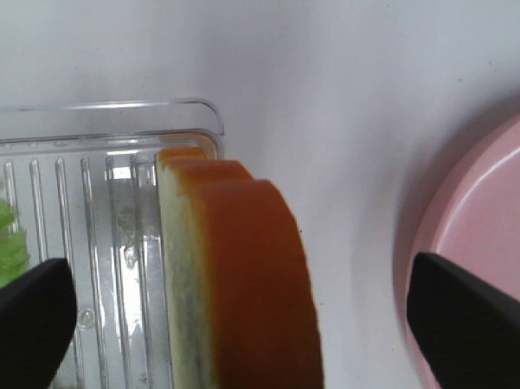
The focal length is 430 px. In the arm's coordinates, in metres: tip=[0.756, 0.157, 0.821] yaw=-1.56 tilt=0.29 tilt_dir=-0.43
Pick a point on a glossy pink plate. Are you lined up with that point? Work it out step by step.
Glossy pink plate: pixel (471, 220)
Where the gripper would land: (241, 285)
Error right in the image: about 0.130 m
Error up in the image: about 0.000 m
Image right, in the arm's axes = (cos(yaw), sin(yaw)) = (cos(-1.56), sin(-1.56)) = (0.011, -1.000)
Image up, in the arm's axes = (-sin(yaw), cos(yaw)) = (1.000, 0.011)
Move = error right * image right + error up * image up = 0.130 * (0.011, -1.000) + 0.000 * (1.000, 0.011) = (0.001, -0.130) m
Target = tip + move = (0.756, 0.157) + (0.001, -0.130) = (0.757, 0.027) m
Length of the move = sqrt(0.001^2 + (-0.130)^2) = 0.130 m
Lined up (within 0.02 m)? 0.130 >= 0.02, so no
